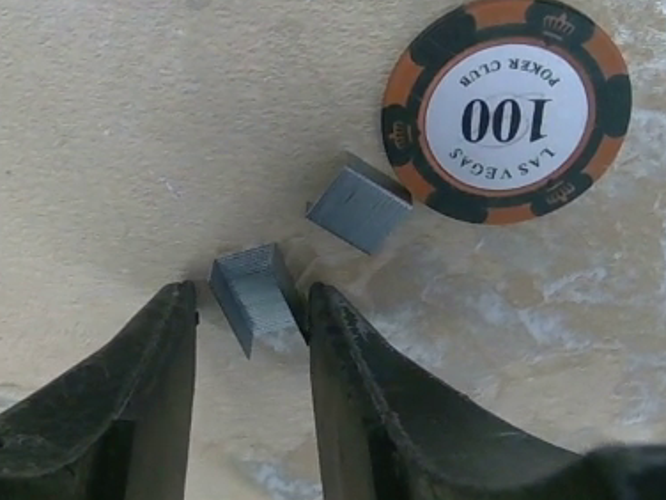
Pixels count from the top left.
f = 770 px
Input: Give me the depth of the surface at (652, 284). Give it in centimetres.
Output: It's roughly 14.9 cm from the lens.
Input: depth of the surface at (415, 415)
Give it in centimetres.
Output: Maybe 8.6 cm.
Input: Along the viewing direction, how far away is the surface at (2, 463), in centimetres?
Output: The depth is 6.6 cm.
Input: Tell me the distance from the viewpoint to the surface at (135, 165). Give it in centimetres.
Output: The depth is 13.7 cm.
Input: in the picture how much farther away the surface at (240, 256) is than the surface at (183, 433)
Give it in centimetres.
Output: About 2.6 cm.
